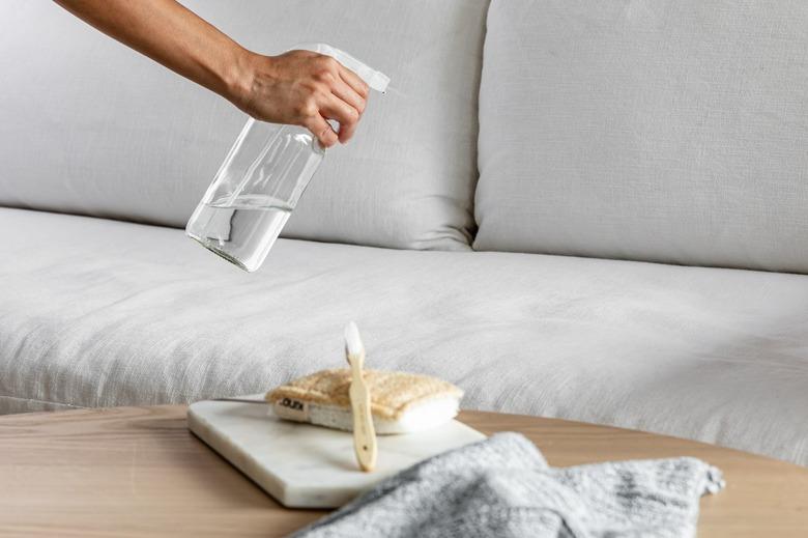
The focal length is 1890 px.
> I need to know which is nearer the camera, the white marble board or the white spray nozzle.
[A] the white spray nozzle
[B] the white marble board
B
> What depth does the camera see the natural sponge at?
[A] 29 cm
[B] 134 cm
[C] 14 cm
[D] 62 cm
B
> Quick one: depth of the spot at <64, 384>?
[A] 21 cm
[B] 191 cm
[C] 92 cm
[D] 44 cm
B
